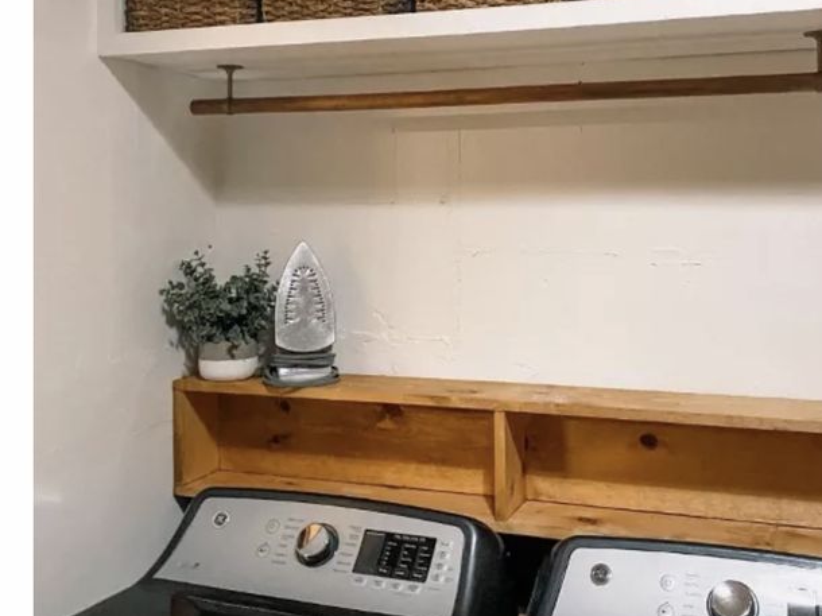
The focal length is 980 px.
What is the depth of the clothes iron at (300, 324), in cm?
166.2
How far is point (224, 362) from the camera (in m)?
1.697
